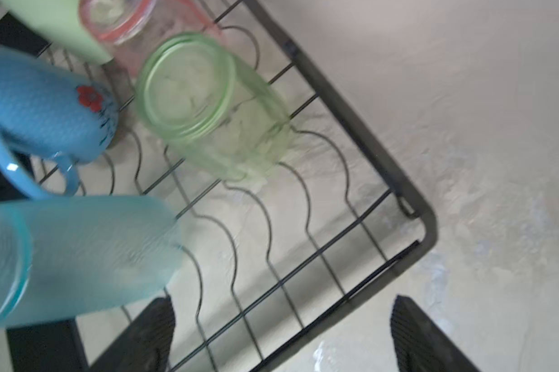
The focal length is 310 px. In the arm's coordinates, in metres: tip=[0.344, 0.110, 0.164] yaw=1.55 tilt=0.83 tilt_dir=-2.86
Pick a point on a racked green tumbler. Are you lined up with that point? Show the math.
Racked green tumbler: at (209, 109)
Where the gripper would land if lowered straight down: (343, 282)
Error right in the picture ~ -0.056 m
Error up in the picture ~ 0.091 m
Picture right, in the arm's axes = (cos(yaw), sin(yaw)) = (cos(1.55), sin(1.55)) = (0.021, 1.000)
Picture up, in the arm's axes = (-sin(yaw), cos(yaw)) = (-1.000, 0.021)
Move = error right * picture right + error up * picture up = -0.056 * (0.021, 1.000) + 0.091 * (-1.000, 0.021) = (-0.092, -0.054) m
Target = tip + move = (0.344, 0.110) + (-0.092, -0.054) = (0.252, 0.056) m
Distance to move = sqrt((-0.092)**2 + (-0.054)**2) = 0.107 m
Lined up (within 0.02 m)? 0.107 >= 0.02, so no
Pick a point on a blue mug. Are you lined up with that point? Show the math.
Blue mug: at (30, 109)
Where the gripper would land if lowered straight down: (343, 282)
Error right in the picture ~ -0.219 m
Error up in the picture ~ 0.116 m
Picture right, in the arm's axes = (cos(yaw), sin(yaw)) = (cos(1.55), sin(1.55)) = (0.021, 1.000)
Picture up, in the arm's axes = (-sin(yaw), cos(yaw)) = (-1.000, 0.021)
Move = error right * picture right + error up * picture up = -0.219 * (0.021, 1.000) + 0.116 * (-1.000, 0.021) = (-0.121, -0.217) m
Target = tip + move = (0.344, 0.110) + (-0.121, -0.217) = (0.223, -0.107) m
Distance to move = sqrt((-0.121)**2 + (-0.217)**2) = 0.248 m
Lined up (within 0.02 m)? 0.248 >= 0.02, so no
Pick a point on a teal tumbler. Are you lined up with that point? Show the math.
Teal tumbler: at (59, 258)
Where the gripper would land if lowered straight down: (343, 282)
Error right in the picture ~ -0.135 m
Error up in the picture ~ 0.015 m
Picture right, in the arm's axes = (cos(yaw), sin(yaw)) = (cos(1.55), sin(1.55)) = (0.021, 1.000)
Picture up, in the arm's axes = (-sin(yaw), cos(yaw)) = (-1.000, 0.021)
Move = error right * picture right + error up * picture up = -0.135 * (0.021, 1.000) + 0.015 * (-1.000, 0.021) = (-0.018, -0.135) m
Target = tip + move = (0.344, 0.110) + (-0.018, -0.135) = (0.326, -0.025) m
Distance to move = sqrt((-0.018)**2 + (-0.135)**2) = 0.136 m
Lined up (within 0.02 m)? 0.136 >= 0.02, so no
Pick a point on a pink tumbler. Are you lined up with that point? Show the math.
Pink tumbler: at (134, 5)
Where the gripper would land if lowered straight down: (343, 282)
Error right in the picture ~ -0.122 m
Error up in the picture ~ 0.175 m
Picture right, in the arm's axes = (cos(yaw), sin(yaw)) = (cos(1.55), sin(1.55)) = (0.021, 1.000)
Picture up, in the arm's axes = (-sin(yaw), cos(yaw)) = (-1.000, 0.021)
Move = error right * picture right + error up * picture up = -0.122 * (0.021, 1.000) + 0.175 * (-1.000, 0.021) = (-0.178, -0.118) m
Target = tip + move = (0.344, 0.110) + (-0.178, -0.118) = (0.166, -0.008) m
Distance to move = sqrt((-0.178)**2 + (-0.118)**2) = 0.214 m
Lined up (within 0.02 m)? 0.214 >= 0.02, so no
